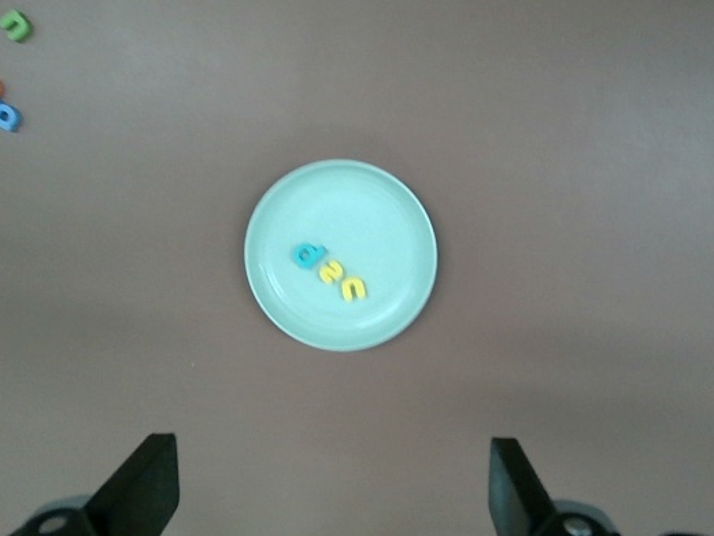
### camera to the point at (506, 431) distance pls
0.60 metres

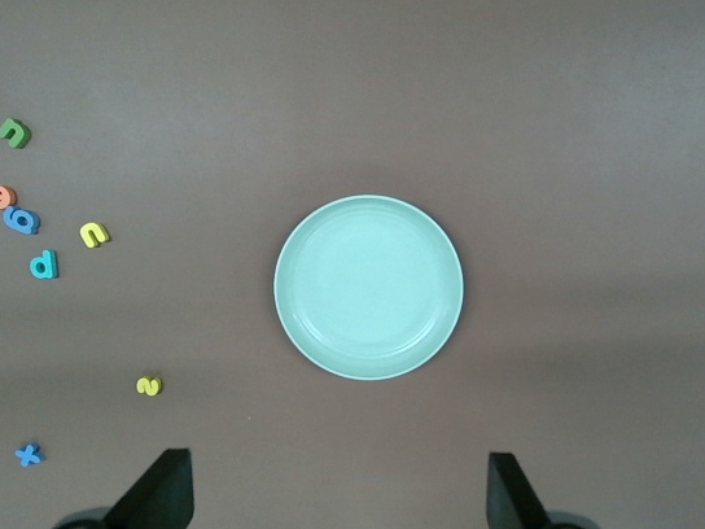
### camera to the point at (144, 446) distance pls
0.60 metres

